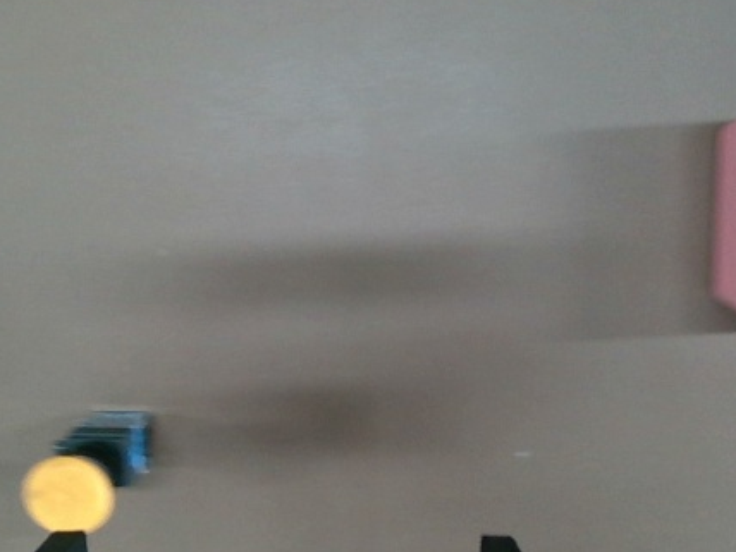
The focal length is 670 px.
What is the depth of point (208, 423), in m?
0.378
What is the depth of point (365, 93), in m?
0.343
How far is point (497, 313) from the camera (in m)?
0.363
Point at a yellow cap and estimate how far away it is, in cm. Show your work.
Position in the image: (67, 496)
Edge pixels: (21, 491), (114, 495)
Apparent span = sqrt((114 - 21)^2 + (495 - 491)^2) = 93 px
Actual span: about 4.3 cm
Depth = focal length * actual span / apparent span = 670 * 4.3 / 93 = 31.0 cm
